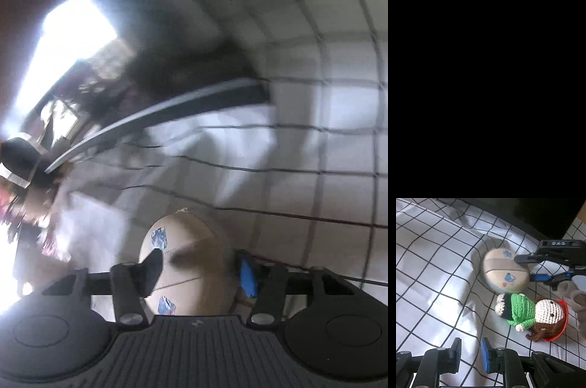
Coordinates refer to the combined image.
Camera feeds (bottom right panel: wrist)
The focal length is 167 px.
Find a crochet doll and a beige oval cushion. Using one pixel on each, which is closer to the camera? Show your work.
Crochet doll: at (525, 310), depth ≈ 26.0 cm
Beige oval cushion: at (505, 272), depth ≈ 28.7 cm
Depths: 26.0 < 28.7
Closer: crochet doll
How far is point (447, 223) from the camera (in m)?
0.32
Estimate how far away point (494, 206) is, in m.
0.34
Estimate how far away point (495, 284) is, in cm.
29.1
